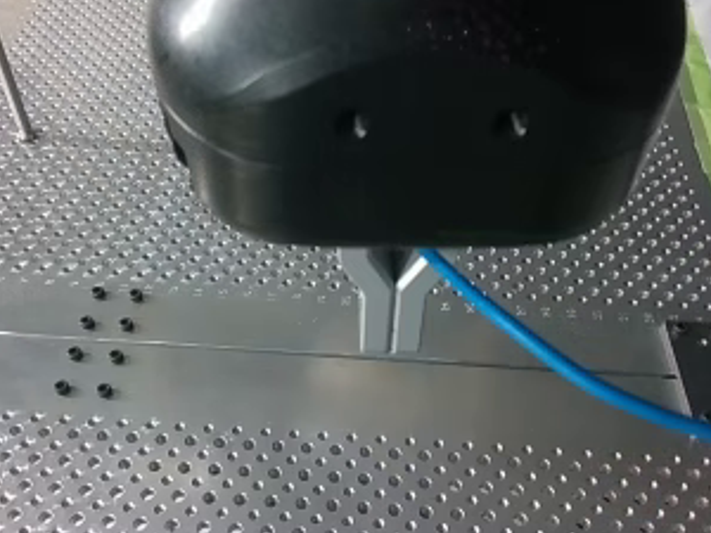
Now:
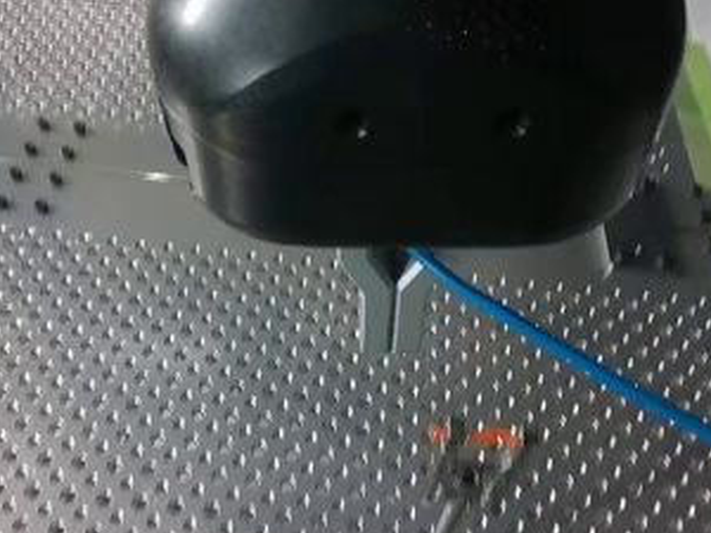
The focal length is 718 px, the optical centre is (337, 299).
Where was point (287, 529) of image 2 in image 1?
out of view
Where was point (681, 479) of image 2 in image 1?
out of view
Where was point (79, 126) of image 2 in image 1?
[136, 293]
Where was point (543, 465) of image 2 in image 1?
out of view
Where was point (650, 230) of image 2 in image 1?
out of view
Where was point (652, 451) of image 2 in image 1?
out of view
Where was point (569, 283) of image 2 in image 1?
[656, 451]
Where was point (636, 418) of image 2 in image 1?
out of view
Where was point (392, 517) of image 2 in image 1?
out of view
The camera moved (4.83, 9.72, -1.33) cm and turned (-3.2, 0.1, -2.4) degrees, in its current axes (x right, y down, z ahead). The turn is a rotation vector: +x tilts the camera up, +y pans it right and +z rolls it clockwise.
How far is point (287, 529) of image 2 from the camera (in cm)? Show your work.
Match in image 1: out of view, so can't triangulate
Estimated depth ≈ 39.6 cm
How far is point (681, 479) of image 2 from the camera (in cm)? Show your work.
Match in image 1: out of view, so can't triangulate
Estimated depth ≈ 42.8 cm
